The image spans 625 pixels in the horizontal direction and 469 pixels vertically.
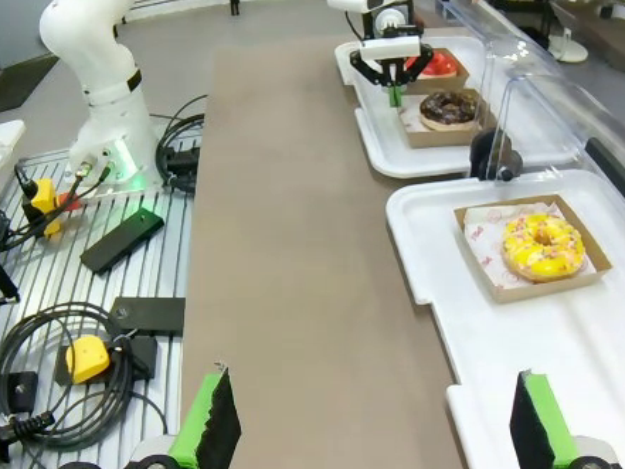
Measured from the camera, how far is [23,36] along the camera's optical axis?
11.664 feet

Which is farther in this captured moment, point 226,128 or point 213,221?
point 226,128

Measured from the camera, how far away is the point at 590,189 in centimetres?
61.2

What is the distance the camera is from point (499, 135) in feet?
1.92

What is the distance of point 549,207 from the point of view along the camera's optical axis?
57.2cm

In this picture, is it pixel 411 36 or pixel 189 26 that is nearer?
pixel 411 36

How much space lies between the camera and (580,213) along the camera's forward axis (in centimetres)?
58.6

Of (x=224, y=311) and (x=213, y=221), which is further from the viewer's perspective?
(x=213, y=221)

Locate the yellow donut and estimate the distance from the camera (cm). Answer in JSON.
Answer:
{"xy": [535, 245], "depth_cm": 51.6}

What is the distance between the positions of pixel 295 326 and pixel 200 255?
0.523 ft

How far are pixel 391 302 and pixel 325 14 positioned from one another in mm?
3385

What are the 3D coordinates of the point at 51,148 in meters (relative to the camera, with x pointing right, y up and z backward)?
(-1.444, 0.475, -2.562)

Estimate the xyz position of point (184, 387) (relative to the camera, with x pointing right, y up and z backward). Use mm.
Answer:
(-125, -147, -472)

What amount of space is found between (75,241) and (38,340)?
223mm

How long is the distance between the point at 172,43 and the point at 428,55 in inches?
122.94

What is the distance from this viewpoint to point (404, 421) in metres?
0.43

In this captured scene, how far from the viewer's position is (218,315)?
0.53 metres

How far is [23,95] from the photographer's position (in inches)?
125.14
